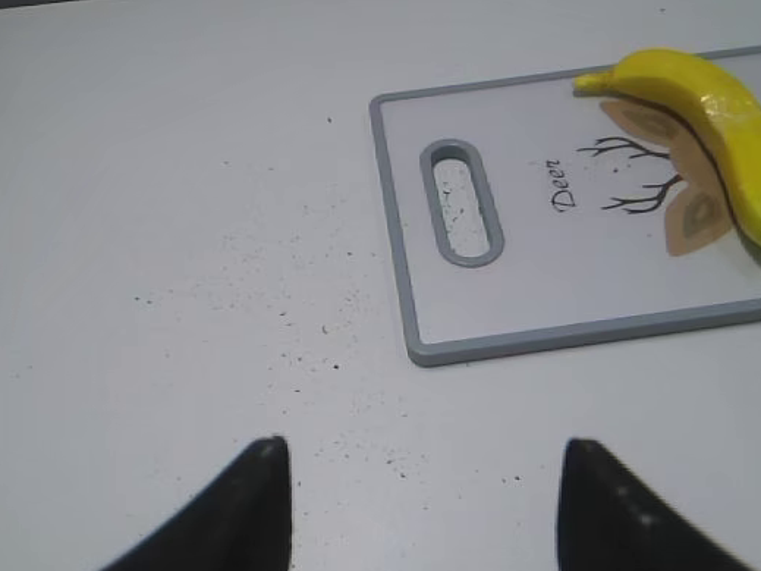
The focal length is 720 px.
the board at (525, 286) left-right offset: right 6.1 centimetres
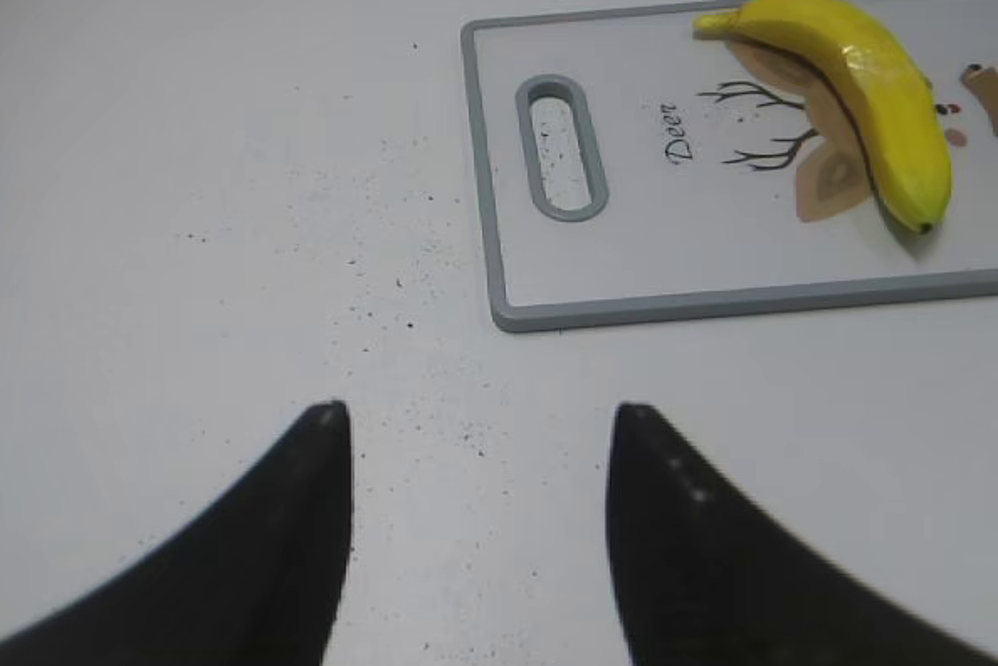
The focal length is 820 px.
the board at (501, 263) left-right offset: right 1.4 centimetres
